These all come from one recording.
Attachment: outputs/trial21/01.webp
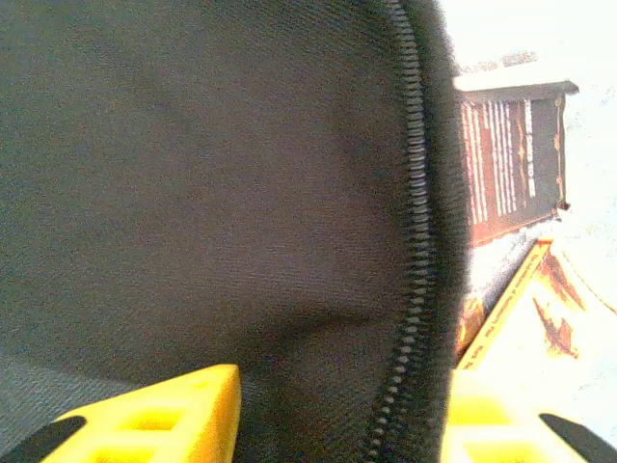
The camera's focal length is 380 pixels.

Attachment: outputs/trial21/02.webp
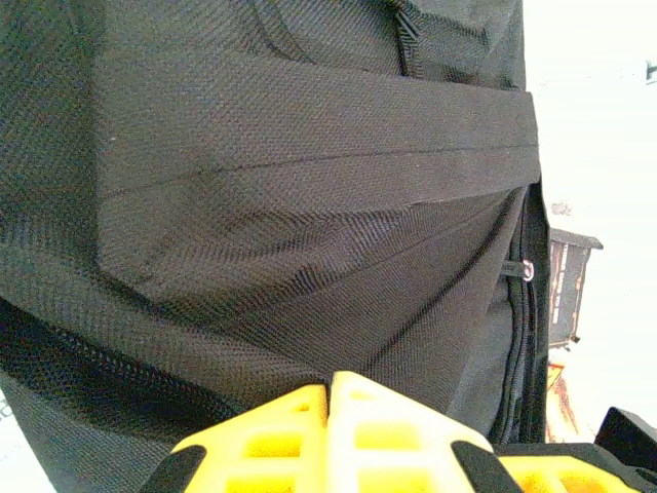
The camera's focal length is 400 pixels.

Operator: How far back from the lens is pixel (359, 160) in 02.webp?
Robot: 0.122 m from the camera.
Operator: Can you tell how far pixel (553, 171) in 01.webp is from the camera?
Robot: Its depth is about 0.357 m.
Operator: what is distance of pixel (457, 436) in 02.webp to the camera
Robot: The depth is 0.064 m.
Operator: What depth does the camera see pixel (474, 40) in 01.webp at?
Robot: Pixel (474, 40) in 01.webp sits about 0.329 m away.
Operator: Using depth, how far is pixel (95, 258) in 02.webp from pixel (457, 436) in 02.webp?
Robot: roughly 0.079 m
